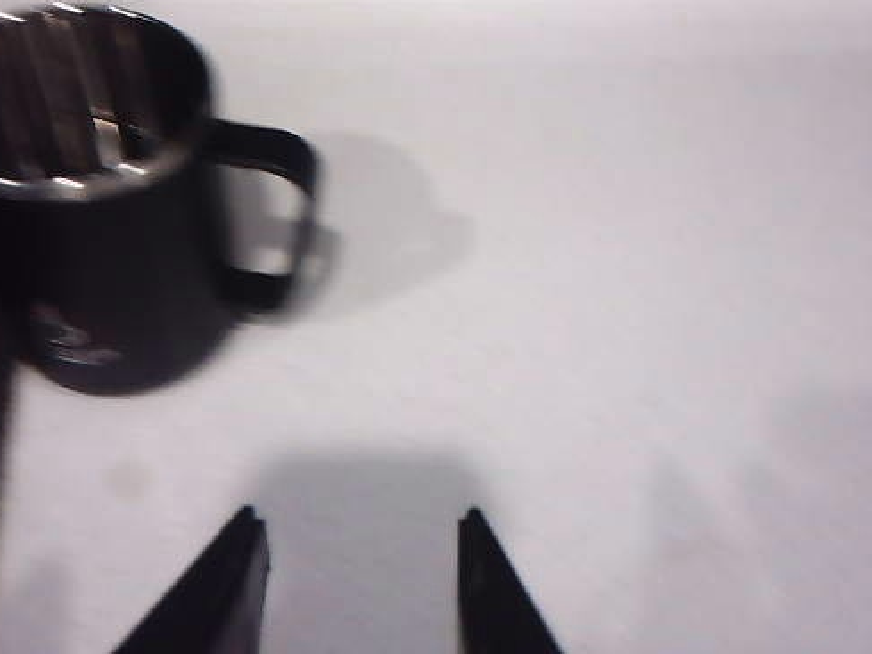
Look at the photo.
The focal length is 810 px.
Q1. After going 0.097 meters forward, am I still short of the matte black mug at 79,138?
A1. Yes

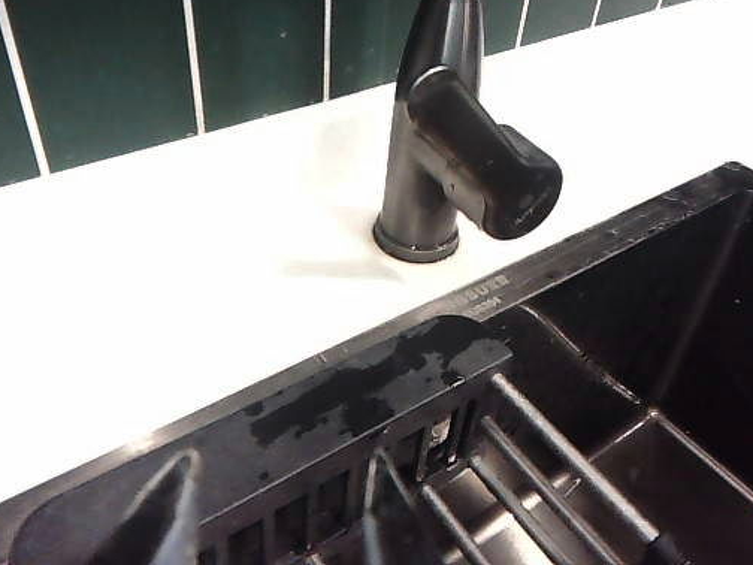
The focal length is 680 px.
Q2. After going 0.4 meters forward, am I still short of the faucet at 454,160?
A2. No

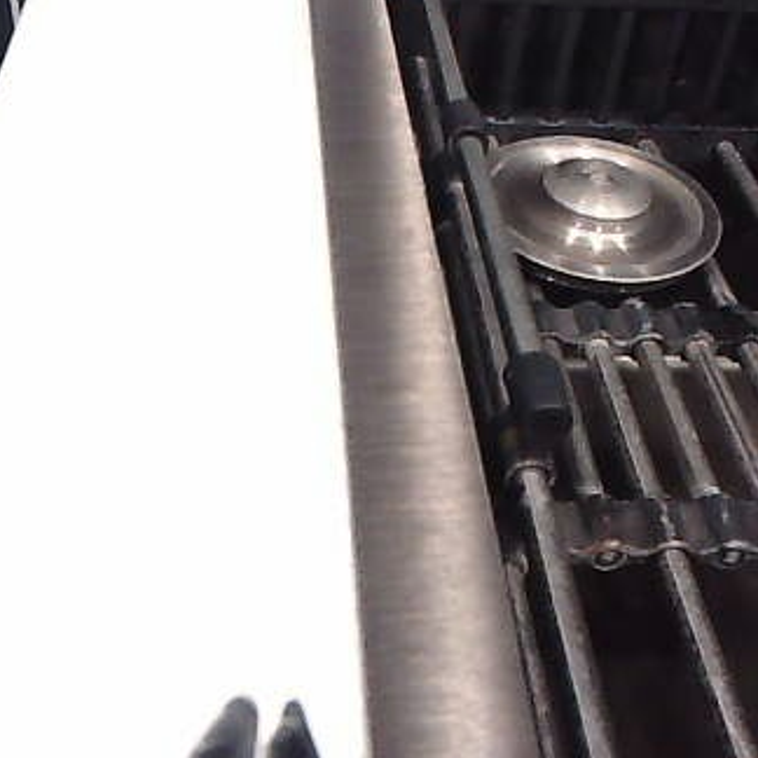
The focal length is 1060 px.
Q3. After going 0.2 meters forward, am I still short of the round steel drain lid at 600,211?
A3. Yes

